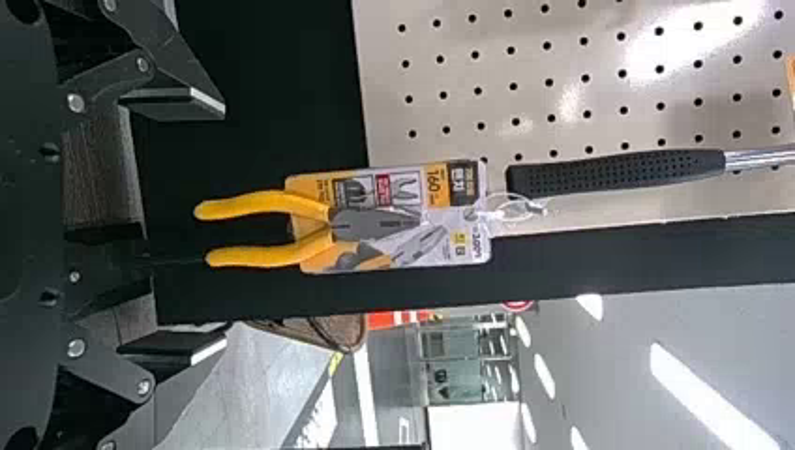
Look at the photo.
Q1. Is the breadth of the handle near (644, 169) smaller than 5cm? Answer in JSON.
A1. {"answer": true}

